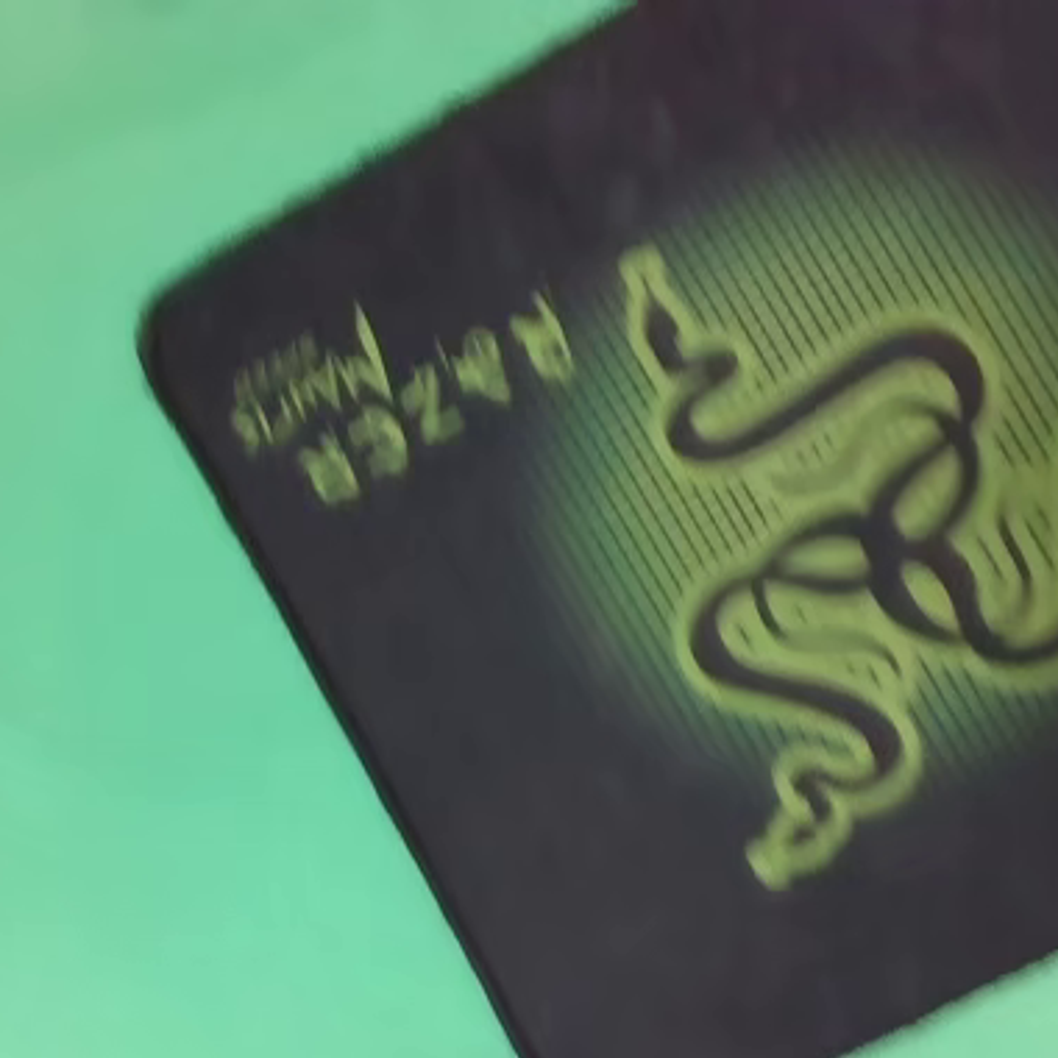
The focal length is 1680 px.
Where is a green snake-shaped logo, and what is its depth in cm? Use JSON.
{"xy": [900, 569], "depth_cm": 39.5}
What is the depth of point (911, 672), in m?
0.396
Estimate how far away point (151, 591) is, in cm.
42.0
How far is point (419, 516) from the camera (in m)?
0.409
